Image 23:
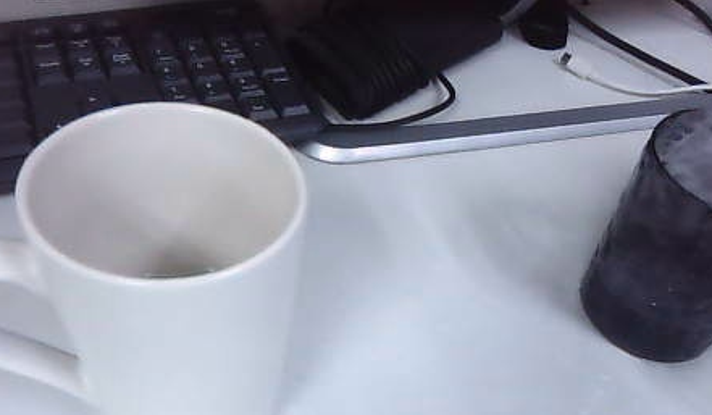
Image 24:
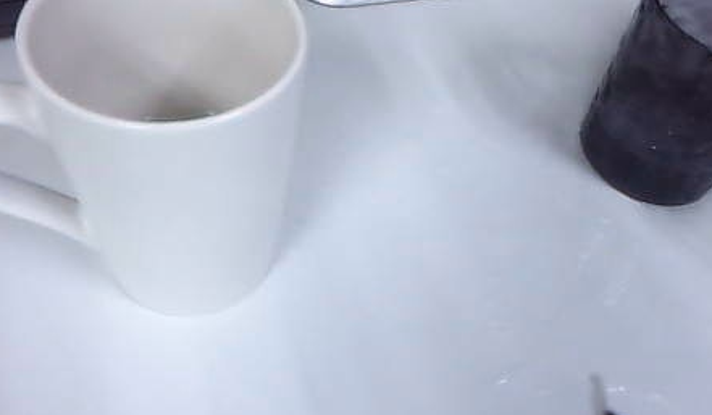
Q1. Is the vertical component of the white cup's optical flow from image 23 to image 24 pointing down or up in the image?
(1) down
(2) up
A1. 2

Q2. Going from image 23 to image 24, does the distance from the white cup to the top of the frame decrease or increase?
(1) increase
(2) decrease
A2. 2

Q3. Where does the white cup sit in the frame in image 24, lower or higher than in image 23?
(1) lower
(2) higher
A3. 2

